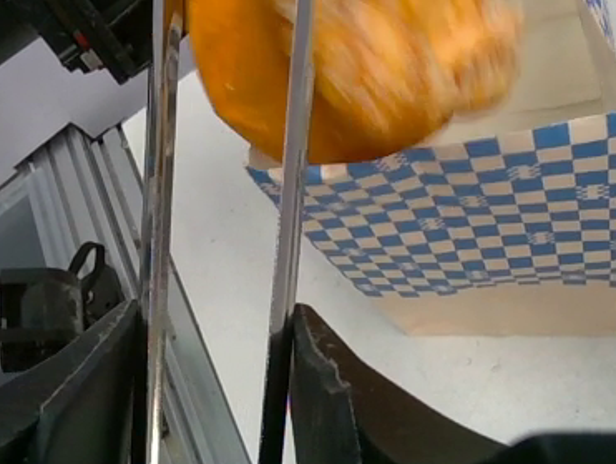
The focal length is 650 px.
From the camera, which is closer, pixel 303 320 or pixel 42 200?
pixel 303 320

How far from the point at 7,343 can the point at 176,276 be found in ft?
0.629

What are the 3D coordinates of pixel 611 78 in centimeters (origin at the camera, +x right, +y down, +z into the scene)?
(10.4, -5.3, 23.6)

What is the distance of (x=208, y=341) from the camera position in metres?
0.586

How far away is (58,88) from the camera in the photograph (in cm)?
73.0

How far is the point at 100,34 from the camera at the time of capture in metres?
0.261

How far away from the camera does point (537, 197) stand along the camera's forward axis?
283mm

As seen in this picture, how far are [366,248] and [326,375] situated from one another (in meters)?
0.254

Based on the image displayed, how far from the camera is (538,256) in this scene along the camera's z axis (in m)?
0.340

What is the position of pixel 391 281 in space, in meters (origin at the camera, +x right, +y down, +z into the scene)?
(0.049, 0.030, 0.397)

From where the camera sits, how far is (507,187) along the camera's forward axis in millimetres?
277

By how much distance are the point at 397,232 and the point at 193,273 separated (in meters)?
0.334

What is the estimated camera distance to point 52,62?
0.699 meters

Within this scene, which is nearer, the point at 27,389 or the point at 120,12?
the point at 27,389

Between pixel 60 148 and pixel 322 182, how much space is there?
23.27 inches

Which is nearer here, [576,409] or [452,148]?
[452,148]

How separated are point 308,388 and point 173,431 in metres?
0.494

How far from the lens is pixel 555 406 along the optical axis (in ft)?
1.492

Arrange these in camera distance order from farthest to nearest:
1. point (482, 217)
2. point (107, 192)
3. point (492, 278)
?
point (107, 192), point (492, 278), point (482, 217)

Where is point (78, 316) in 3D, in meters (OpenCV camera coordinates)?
(-0.191, 0.071, 0.525)

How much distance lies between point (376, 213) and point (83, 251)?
1.418 ft

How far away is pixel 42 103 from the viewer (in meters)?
0.737

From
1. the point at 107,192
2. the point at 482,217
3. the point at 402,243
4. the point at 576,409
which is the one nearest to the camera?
the point at 482,217
